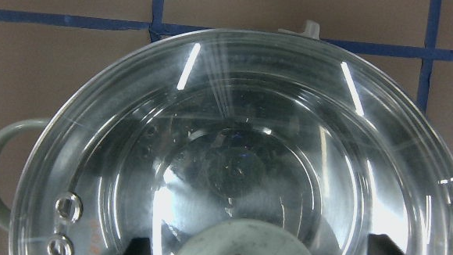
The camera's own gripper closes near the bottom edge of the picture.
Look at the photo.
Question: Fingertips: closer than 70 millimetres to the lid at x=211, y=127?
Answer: No

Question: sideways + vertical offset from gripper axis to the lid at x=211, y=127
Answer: Left: 25 millimetres, up: 40 millimetres

